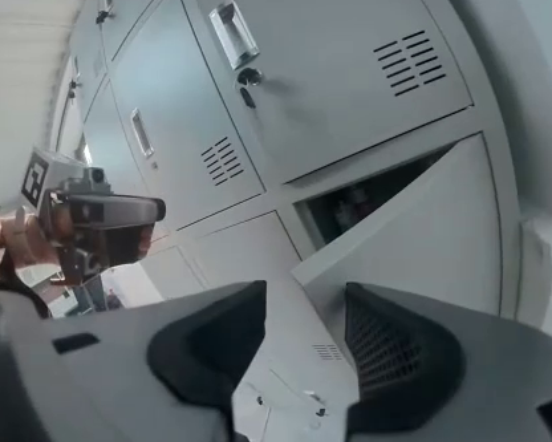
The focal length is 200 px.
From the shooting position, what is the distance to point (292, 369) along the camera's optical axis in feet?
1.668

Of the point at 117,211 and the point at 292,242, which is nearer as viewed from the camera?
the point at 117,211

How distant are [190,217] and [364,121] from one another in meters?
0.350

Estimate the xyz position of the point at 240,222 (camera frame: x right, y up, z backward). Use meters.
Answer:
(-0.059, -0.003, -0.341)

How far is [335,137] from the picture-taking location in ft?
0.692

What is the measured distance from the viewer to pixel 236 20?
0.188 meters

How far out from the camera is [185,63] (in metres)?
0.257

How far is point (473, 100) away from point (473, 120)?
2.3cm

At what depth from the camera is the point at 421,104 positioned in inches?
6.21

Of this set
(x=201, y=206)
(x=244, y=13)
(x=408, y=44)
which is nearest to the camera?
(x=408, y=44)

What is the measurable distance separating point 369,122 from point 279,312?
0.379 meters

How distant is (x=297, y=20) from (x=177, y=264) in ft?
1.799

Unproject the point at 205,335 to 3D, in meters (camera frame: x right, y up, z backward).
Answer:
(-0.024, -0.038, -0.063)

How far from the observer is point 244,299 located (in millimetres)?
88

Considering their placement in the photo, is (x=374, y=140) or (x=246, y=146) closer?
(x=374, y=140)

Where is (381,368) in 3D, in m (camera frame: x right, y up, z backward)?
(0.043, -0.066, -0.072)

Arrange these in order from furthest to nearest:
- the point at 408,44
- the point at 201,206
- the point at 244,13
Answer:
1. the point at 201,206
2. the point at 244,13
3. the point at 408,44

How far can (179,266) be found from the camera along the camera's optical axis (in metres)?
0.493

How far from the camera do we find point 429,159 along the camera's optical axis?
7.74 inches

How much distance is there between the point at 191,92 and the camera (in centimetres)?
27.5

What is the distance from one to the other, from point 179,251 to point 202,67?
386mm

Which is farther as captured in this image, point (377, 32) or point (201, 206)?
point (201, 206)

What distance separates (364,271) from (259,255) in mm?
261
